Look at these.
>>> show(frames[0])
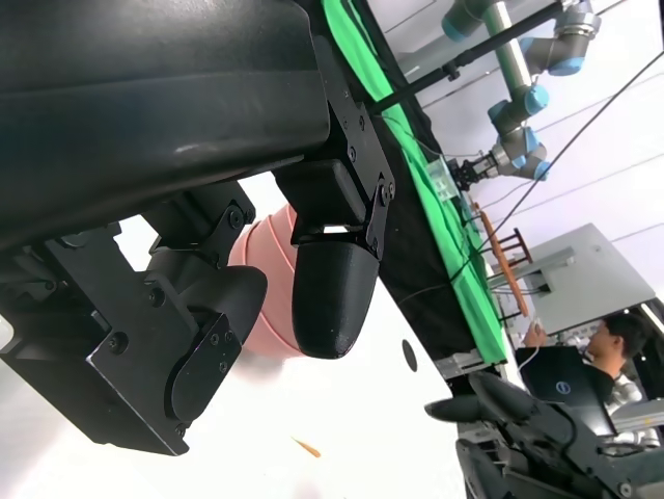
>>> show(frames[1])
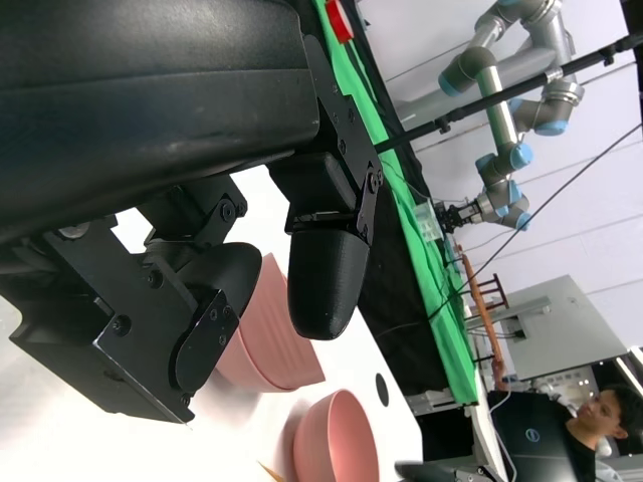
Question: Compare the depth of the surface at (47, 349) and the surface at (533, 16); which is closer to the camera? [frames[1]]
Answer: surface at (47, 349)

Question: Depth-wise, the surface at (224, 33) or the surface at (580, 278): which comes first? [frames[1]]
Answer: surface at (224, 33)

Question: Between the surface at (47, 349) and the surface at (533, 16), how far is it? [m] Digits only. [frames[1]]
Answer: 1.945

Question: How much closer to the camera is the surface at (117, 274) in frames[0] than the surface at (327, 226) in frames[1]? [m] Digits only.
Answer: 0.055

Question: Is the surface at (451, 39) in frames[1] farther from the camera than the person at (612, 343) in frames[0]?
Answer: yes

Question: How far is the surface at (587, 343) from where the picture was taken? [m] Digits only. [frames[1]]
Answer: 1.451

